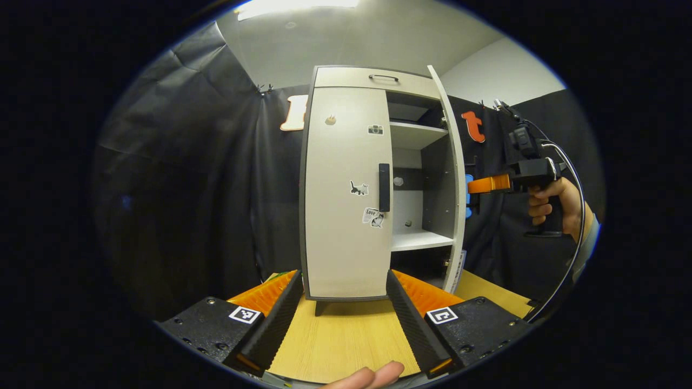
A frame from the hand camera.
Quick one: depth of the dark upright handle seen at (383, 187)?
43.1 centimetres
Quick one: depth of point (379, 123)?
46.5 centimetres
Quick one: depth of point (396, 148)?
74.6 centimetres
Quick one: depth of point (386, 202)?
43.0 centimetres
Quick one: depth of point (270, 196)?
84.5 centimetres
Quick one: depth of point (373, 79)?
47.6 centimetres
